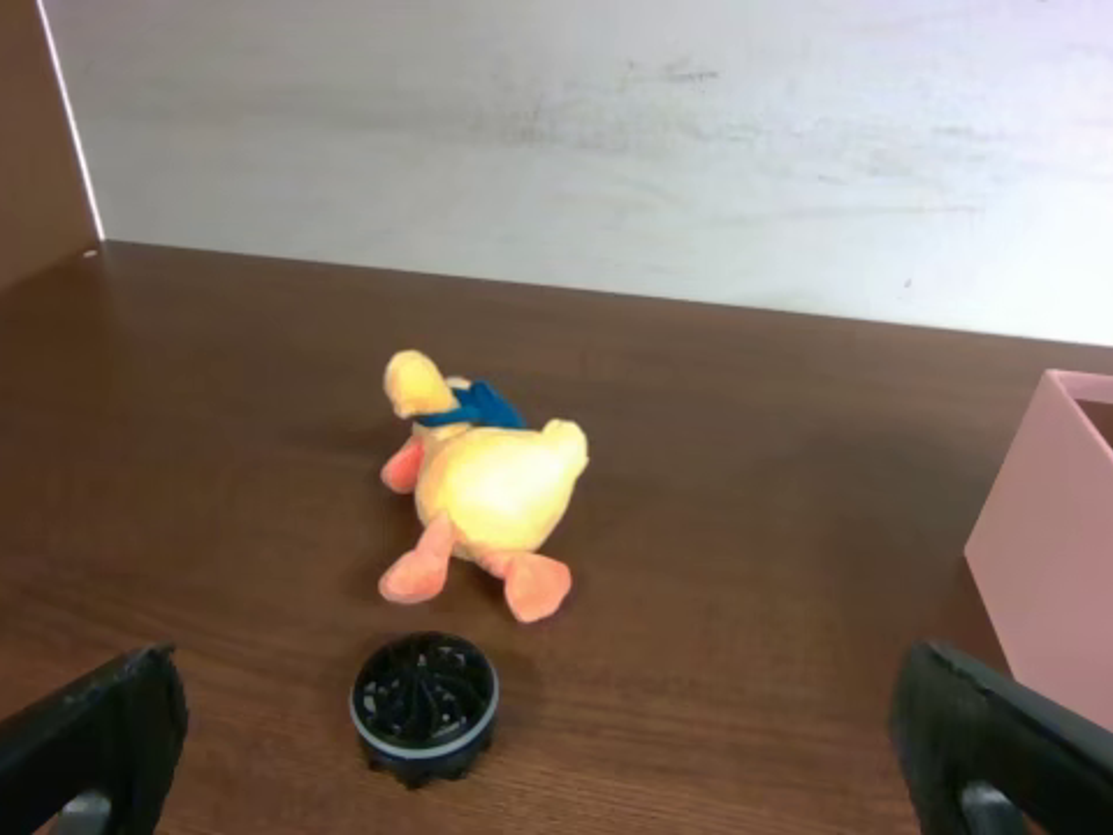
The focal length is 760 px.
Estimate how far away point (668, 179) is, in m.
0.56
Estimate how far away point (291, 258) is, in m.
0.67
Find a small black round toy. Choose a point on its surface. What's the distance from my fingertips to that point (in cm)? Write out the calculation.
Where the fingertips would meet: pixel (535, 686), depth ≈ 9.5 cm
Small black round toy: pixel (425, 696), depth ≈ 25.9 cm
Forward = object depth - fingertip depth = 25.9 - 9.5 = 16.4 cm
Right of the fingertips ≈ -4.0 cm
Down from the fingertips ≈ 6.2 cm
Total distance = sqrt(forward^2 + right^2 + down^2) = sqrt(16.4^2 + (-4.0)^2 + 6.2^2) = 18.0 cm
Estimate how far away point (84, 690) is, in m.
0.08
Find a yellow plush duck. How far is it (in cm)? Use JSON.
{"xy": [485, 472], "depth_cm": 32.3}
